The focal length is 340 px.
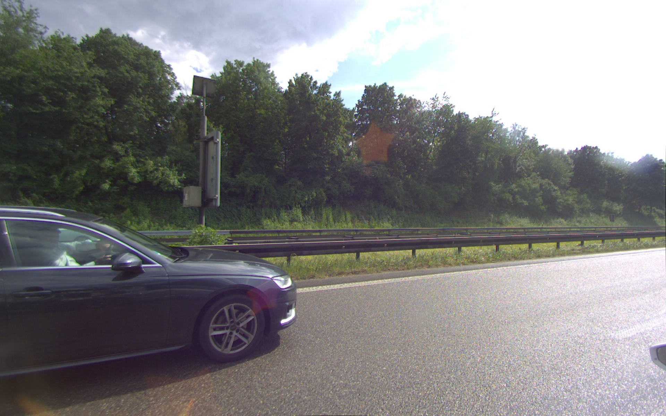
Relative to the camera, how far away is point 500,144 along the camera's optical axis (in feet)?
167

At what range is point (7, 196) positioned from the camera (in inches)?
1021

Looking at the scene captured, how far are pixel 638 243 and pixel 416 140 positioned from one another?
3988 centimetres

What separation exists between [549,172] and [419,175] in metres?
35.5

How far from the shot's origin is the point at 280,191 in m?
36.5

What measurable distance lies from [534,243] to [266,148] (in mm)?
29244

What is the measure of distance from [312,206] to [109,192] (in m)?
18.7

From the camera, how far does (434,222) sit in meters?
43.3

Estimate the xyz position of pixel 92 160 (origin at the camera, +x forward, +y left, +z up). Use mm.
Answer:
(29223, 20824, 4114)

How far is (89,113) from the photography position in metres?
29.7

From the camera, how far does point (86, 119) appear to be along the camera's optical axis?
30.3 meters

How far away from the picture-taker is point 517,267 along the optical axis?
8875 millimetres

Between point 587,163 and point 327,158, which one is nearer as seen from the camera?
point 327,158

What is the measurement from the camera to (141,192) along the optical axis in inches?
1200

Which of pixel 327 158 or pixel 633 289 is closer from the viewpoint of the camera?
pixel 633 289

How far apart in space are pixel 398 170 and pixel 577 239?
34223 mm

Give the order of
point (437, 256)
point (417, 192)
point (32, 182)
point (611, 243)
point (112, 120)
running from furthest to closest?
point (417, 192) > point (112, 120) > point (32, 182) > point (611, 243) > point (437, 256)

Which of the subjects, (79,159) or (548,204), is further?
(548,204)

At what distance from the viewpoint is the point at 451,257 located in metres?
9.96

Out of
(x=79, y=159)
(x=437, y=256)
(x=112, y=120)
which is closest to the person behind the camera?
(x=437, y=256)

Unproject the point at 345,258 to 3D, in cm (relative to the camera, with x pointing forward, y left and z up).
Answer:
(907, -26, -121)

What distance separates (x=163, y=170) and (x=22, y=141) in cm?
1051

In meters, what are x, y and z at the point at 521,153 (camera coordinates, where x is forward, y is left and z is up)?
(69.05, -37.65, 11.20)
